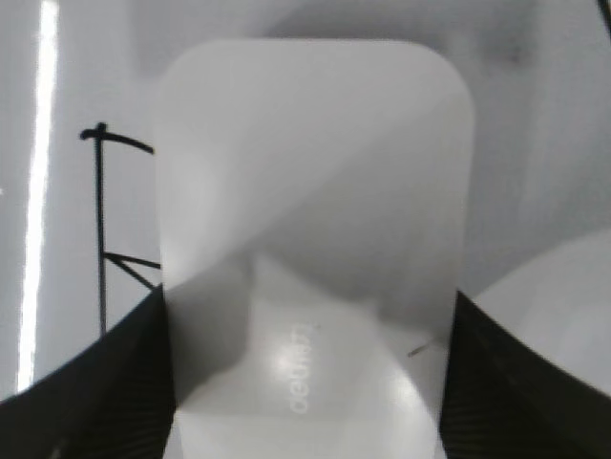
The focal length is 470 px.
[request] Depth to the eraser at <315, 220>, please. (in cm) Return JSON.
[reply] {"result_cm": 9.1}
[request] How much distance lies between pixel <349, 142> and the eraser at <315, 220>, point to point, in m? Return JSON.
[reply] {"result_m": 0.016}
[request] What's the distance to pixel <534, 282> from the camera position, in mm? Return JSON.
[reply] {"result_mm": 126}
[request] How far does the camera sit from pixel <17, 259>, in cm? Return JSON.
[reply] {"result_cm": 14.2}
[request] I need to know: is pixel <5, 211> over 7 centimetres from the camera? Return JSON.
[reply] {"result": true}
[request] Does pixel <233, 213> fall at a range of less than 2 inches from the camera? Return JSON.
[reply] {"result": false}
